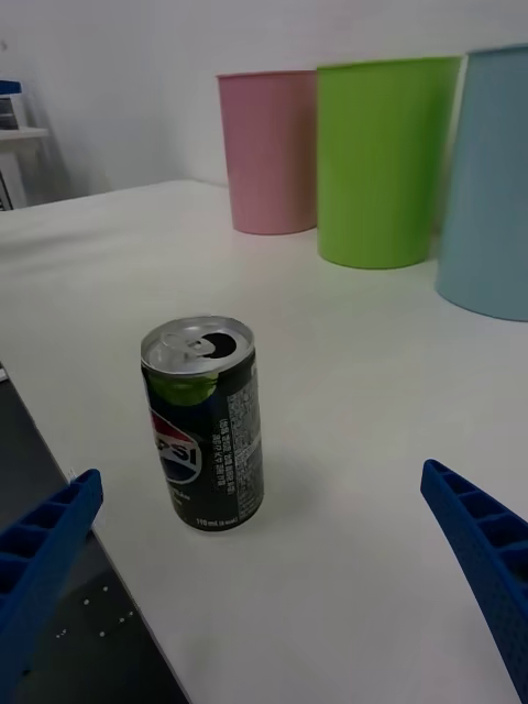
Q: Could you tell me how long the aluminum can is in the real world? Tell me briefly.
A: It's 11.1cm long.
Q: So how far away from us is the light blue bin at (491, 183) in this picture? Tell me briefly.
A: 37.7cm.
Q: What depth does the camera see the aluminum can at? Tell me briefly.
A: Depth: 18.8cm.
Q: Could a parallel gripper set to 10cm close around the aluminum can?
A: yes
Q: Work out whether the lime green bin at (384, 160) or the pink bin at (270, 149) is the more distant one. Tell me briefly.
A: The pink bin is farther.
